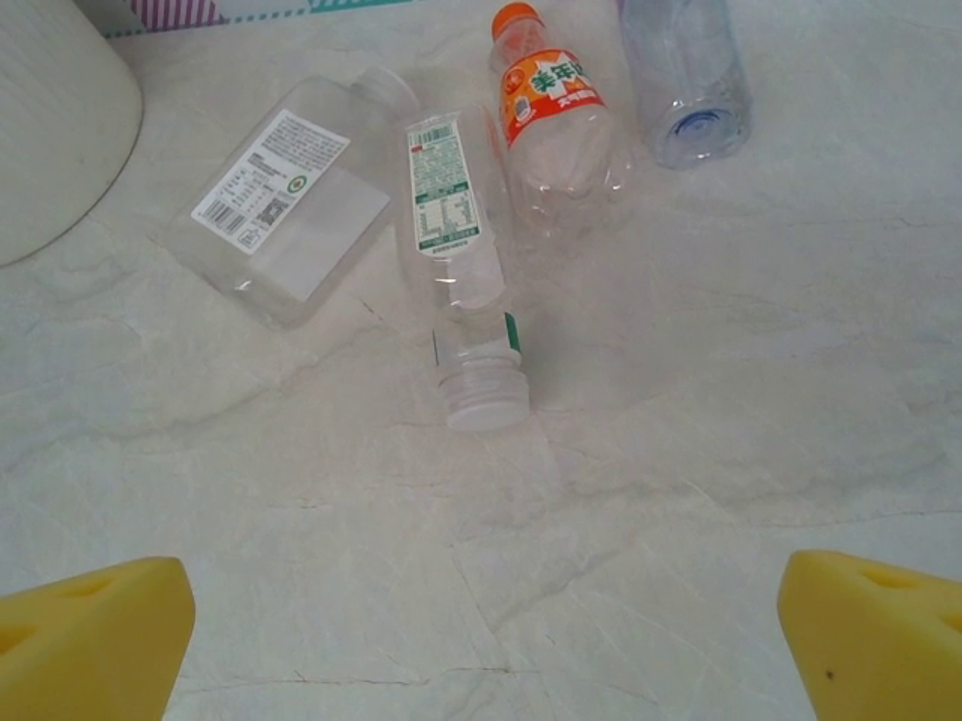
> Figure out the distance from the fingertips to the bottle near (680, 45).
0.30 meters.
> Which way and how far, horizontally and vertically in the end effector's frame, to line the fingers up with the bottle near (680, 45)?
Right by 0.10 meters, up by 0.09 meters.
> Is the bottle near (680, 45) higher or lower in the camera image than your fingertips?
Higher.
